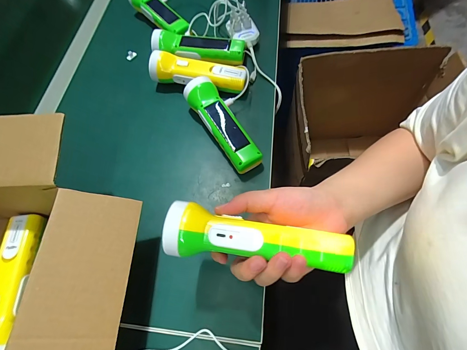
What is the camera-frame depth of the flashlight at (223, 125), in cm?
41.3
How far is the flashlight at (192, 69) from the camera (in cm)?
46.6
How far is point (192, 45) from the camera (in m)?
0.46
